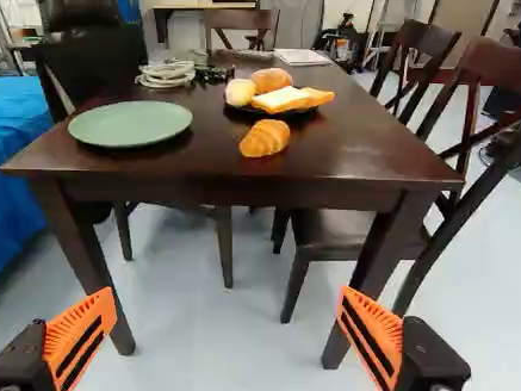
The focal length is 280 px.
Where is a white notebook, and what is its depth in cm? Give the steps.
Location: (297, 57)
Opposite edges: (279, 57), (327, 57)
Apparent size = 327 - 279 = 48 px
Physical size: about 20.5 cm
Distance from the camera = focal length * physical size / apparent size = 280 * 20.5 / 48 = 119.6 cm
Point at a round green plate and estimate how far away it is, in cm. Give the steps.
Location: (124, 124)
Opposite edges: (69, 124), (190, 124)
Apparent size = 190 - 69 = 121 px
Physical size: about 25.6 cm
Distance from the camera = focal length * physical size / apparent size = 280 * 25.6 / 121 = 59.2 cm
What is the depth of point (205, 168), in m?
0.488
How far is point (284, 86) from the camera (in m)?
0.732
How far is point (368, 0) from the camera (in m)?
3.941
